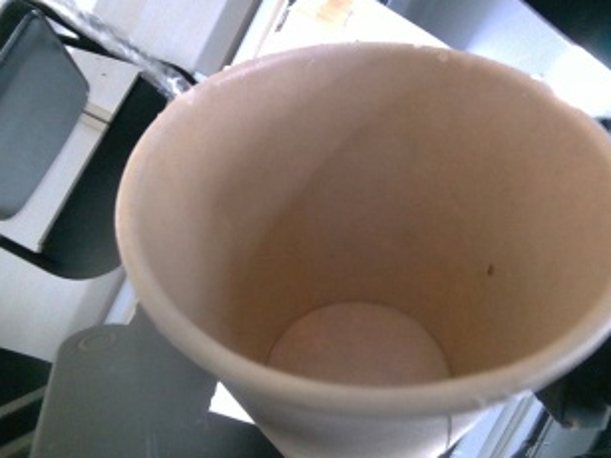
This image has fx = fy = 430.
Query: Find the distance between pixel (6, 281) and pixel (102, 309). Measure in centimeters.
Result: 31.9 centimeters.
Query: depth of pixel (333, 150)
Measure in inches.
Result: 4.4 inches.
